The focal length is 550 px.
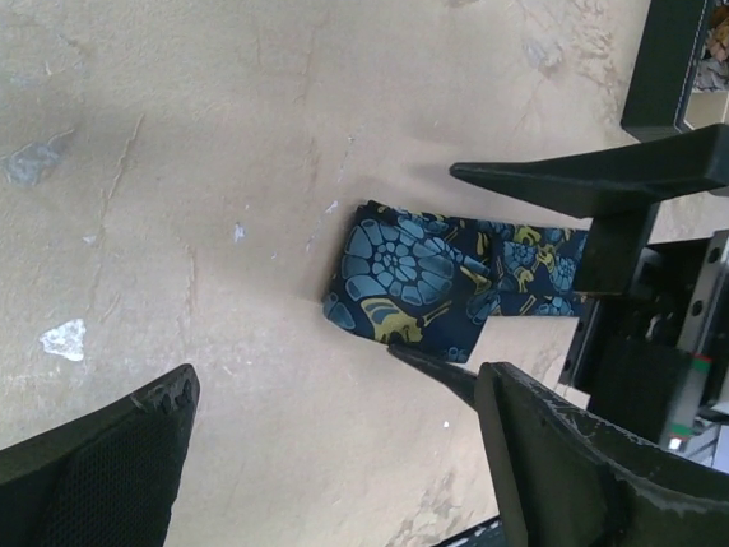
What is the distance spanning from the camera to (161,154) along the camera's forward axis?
9.04 inches

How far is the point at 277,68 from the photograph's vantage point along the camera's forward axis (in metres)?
0.254

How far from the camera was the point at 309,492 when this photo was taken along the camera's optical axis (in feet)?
1.030

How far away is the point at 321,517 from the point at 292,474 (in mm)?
41

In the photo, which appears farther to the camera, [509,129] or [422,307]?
[509,129]

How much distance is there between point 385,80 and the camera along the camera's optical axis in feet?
0.965

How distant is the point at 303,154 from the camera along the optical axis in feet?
0.891

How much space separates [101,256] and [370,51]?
166mm

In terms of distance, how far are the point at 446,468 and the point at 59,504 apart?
34.3 cm

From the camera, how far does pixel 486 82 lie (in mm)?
343

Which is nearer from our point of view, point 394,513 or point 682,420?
point 682,420

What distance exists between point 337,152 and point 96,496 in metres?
0.218

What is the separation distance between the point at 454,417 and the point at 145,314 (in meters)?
0.233

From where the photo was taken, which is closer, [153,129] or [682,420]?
[682,420]

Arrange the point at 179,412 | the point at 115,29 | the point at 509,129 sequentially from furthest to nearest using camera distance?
the point at 509,129 → the point at 115,29 → the point at 179,412

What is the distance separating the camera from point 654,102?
1.421 feet

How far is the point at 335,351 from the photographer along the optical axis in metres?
0.307

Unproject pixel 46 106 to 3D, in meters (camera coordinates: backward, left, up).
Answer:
(-0.201, 0.116, 0.061)

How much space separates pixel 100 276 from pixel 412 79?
0.627ft

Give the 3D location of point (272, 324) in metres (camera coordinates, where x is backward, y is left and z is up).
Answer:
(-0.278, 0.047, -0.026)

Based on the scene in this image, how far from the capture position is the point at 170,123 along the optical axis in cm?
23.0

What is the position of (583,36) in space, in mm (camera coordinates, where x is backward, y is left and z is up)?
(-398, -160, 174)

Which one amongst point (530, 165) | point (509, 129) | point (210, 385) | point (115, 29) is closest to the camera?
point (115, 29)
